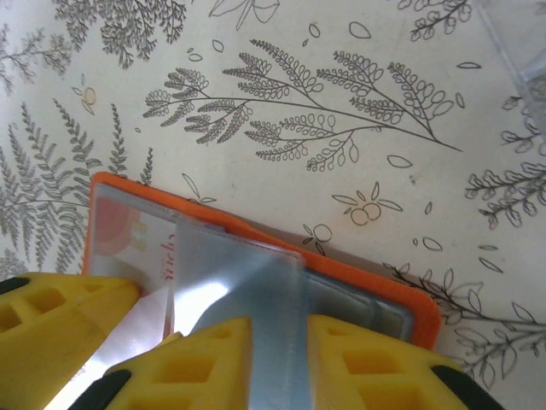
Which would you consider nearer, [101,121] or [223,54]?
[223,54]

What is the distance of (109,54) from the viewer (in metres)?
0.137

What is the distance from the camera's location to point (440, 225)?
87 millimetres

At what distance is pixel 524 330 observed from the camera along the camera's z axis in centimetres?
8.1

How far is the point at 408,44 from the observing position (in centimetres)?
8.5

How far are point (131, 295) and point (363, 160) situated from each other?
4.16 inches

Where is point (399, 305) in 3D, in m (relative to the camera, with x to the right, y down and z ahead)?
(0.033, 0.027, 0.087)

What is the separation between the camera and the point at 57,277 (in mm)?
125

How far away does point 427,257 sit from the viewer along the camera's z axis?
8.9cm

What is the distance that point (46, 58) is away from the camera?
15.8 centimetres

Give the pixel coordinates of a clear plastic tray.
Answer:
[516, 51]

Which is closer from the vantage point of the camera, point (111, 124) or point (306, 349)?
point (306, 349)

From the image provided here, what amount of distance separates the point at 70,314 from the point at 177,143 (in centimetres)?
7.2

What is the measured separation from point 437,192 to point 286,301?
2.09 inches

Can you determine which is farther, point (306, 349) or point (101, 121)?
point (101, 121)

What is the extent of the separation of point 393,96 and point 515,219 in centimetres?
4.2

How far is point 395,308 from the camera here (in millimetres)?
86

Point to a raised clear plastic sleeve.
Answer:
[240, 273]

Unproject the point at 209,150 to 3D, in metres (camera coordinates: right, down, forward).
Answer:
(-0.024, -0.019, 0.119)
